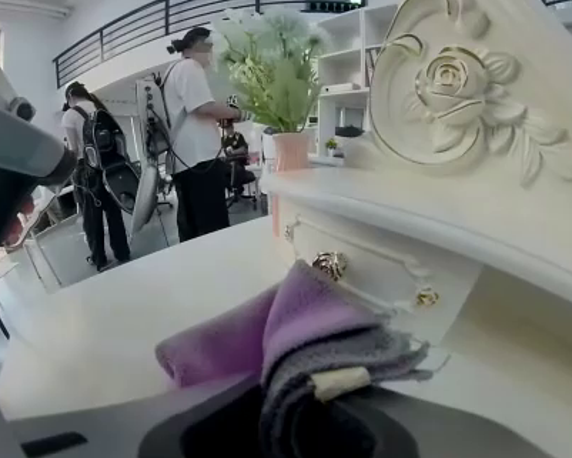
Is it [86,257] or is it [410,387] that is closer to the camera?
[410,387]

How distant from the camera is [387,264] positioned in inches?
4.95

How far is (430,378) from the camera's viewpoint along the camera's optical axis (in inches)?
3.86

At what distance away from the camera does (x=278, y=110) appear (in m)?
0.234

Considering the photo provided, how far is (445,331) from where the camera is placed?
111mm

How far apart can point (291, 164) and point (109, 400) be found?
27.3 centimetres

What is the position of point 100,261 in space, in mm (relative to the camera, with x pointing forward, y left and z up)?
(1648, 1764, -245)

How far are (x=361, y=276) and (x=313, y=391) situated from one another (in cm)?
9.2

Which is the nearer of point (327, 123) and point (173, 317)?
point (173, 317)

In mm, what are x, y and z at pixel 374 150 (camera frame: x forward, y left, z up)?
(230, -98, 90)

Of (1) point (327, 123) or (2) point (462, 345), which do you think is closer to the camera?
(2) point (462, 345)

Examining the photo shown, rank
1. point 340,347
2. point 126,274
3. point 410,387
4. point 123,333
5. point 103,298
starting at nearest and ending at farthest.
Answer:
1. point 340,347
2. point 410,387
3. point 123,333
4. point 103,298
5. point 126,274

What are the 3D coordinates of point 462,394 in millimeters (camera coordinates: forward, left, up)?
(85, -111, -96)

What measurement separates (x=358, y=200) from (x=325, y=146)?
191.8 cm

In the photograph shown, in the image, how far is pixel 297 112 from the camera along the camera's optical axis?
0.774 ft

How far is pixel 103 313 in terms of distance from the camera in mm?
152

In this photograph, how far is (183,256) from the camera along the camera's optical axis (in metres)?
0.248

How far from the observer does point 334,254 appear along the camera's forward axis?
0.487 feet

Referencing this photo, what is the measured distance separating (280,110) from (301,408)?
264 millimetres

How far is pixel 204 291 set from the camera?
7.24 inches

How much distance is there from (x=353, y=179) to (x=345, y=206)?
75mm

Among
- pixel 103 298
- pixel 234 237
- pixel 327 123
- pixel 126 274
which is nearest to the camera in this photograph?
pixel 103 298
